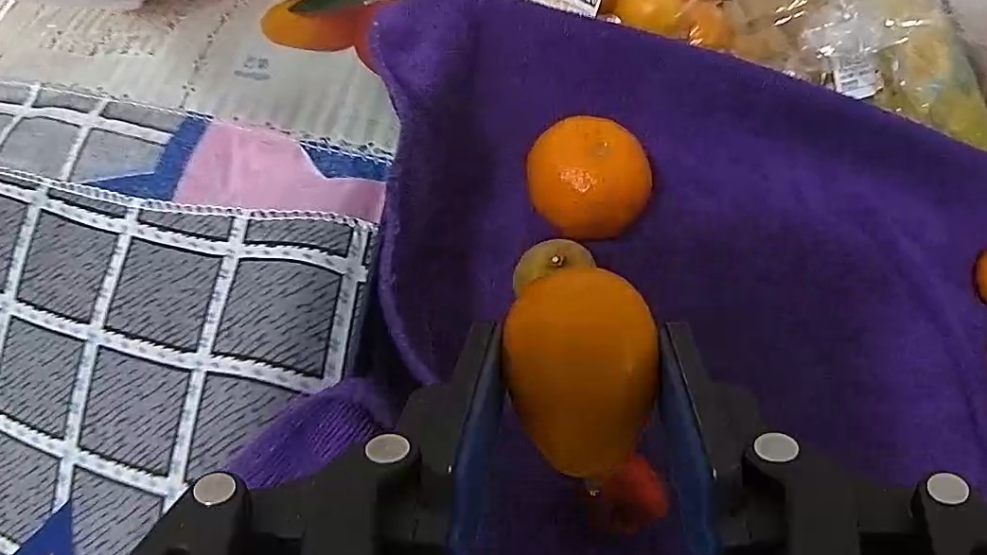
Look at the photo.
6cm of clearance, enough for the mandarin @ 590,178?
yes
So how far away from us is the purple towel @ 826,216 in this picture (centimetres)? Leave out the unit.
23.7
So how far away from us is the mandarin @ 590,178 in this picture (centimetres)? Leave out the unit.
18.0
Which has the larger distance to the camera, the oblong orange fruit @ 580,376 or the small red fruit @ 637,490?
small red fruit
